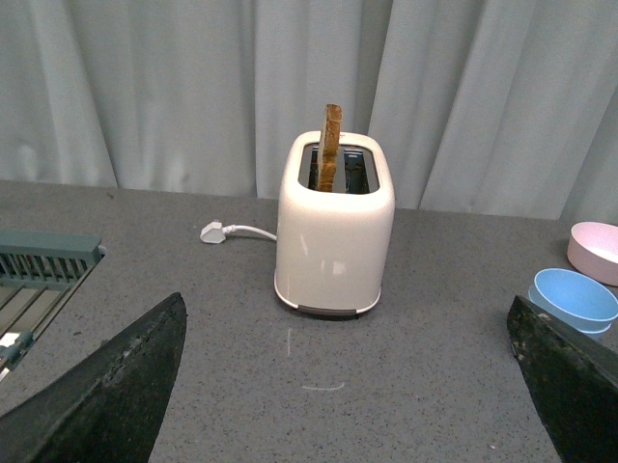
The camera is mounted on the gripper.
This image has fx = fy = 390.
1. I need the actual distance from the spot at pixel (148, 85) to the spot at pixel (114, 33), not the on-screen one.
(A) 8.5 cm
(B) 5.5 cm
(A) 8.5 cm
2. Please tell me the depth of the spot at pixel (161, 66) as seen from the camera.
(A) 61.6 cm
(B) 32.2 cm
(A) 61.6 cm
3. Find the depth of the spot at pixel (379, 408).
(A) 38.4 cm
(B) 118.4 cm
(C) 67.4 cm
(A) 38.4 cm
